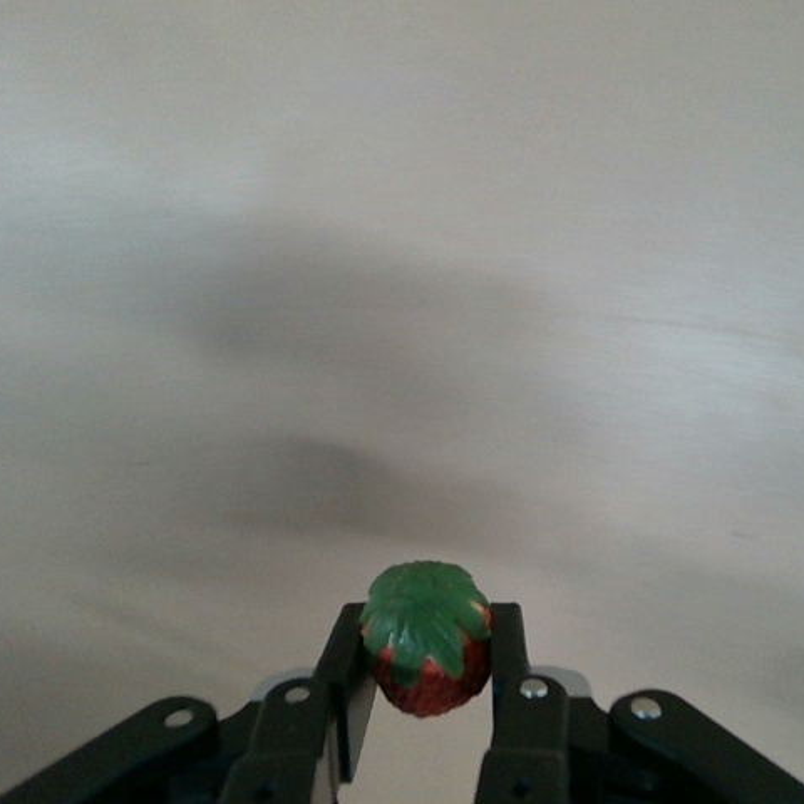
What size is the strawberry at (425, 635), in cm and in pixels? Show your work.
Real size: about 3.2 cm
Edges: (425, 561), (425, 716)
Size in pixels = 716 - 561 = 155 px
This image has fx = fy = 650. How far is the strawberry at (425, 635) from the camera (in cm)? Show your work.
Distance from the camera = focal length * real size / size in pixels = 650 * 3.2 / 155 = 13.4 cm
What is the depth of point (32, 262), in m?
0.242
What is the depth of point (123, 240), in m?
0.240
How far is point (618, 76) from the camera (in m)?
0.227
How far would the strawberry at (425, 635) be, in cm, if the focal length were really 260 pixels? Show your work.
Distance from the camera = focal length * real size / size in pixels = 260 * 3.2 / 155 = 5.4 cm
